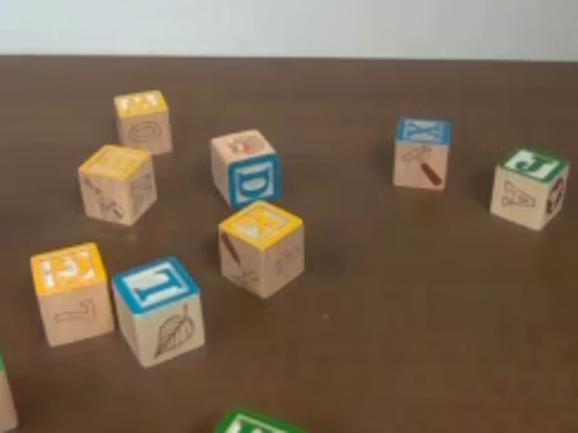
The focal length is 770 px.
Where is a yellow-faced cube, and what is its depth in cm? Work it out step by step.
Position in the image: (262, 231)
Endpoints: (261, 203), (261, 296)
Apparent span = 296 - 203 = 93 px
Actual span ≈ 4.5 cm
Depth = focal length × actual span / apparent span = 770 × 4.5 / 93 = 37.3 cm
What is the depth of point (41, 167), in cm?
48.6
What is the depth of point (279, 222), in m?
0.374
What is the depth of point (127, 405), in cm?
31.8
